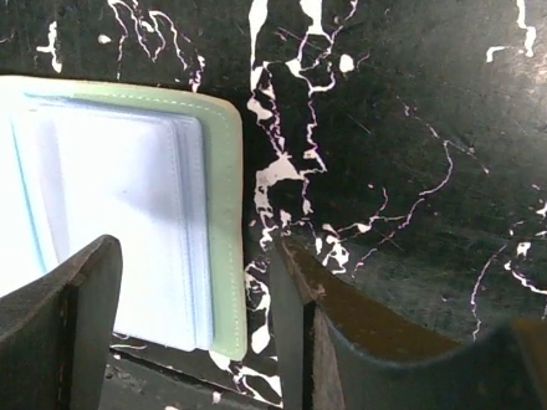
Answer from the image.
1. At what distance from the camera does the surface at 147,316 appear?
20.1 cm
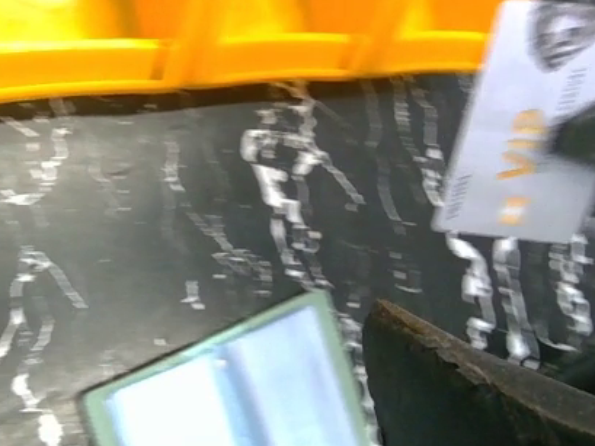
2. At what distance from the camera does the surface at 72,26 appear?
31.2 cm
